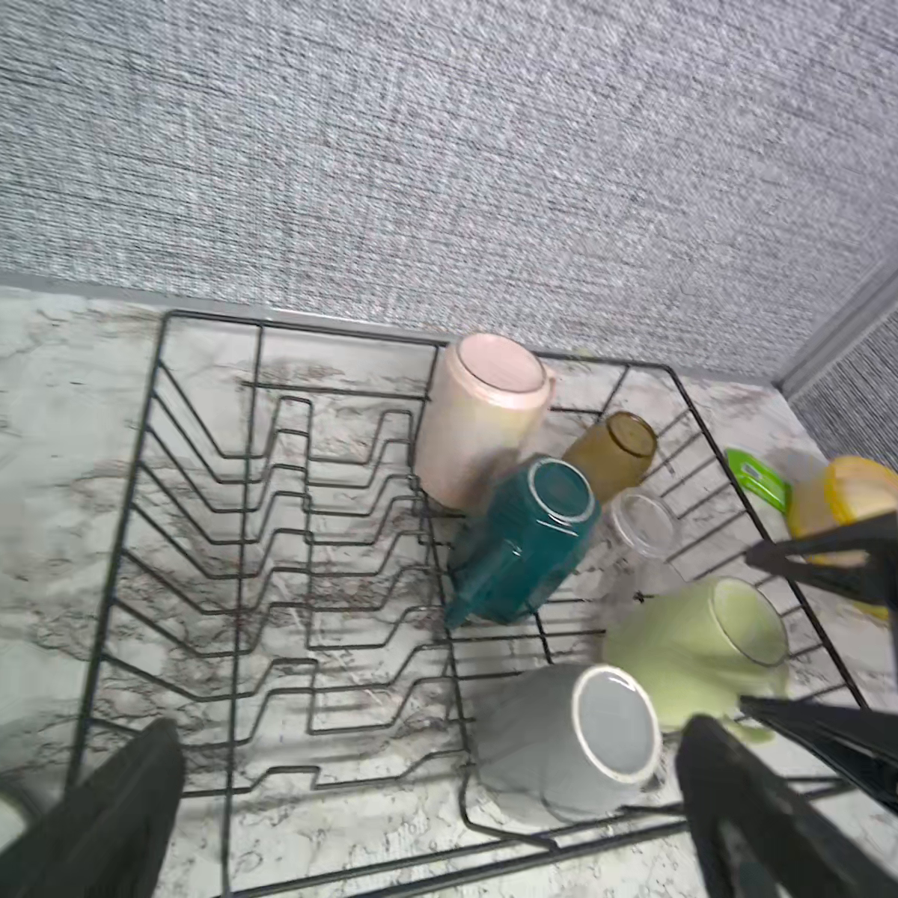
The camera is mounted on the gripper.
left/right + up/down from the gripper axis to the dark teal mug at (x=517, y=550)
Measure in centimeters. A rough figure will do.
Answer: Right by 6 cm / down by 10 cm.
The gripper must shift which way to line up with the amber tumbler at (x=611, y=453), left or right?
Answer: Right.
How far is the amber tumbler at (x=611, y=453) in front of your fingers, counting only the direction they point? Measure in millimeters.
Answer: 307 mm.
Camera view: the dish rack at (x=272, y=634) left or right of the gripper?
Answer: Left.
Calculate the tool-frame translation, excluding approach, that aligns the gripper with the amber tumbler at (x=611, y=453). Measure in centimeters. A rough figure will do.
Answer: Right by 16 cm / down by 10 cm.
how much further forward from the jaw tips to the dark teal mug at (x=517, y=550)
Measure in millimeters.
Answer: 192 mm.
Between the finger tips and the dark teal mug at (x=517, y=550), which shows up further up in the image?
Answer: The dark teal mug at (x=517, y=550).
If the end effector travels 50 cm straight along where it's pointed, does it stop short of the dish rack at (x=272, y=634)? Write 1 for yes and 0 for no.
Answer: 0
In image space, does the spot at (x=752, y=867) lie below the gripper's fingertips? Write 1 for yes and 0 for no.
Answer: 1.
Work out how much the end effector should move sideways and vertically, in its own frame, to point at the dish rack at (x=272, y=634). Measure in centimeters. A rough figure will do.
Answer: Left by 10 cm / down by 18 cm.
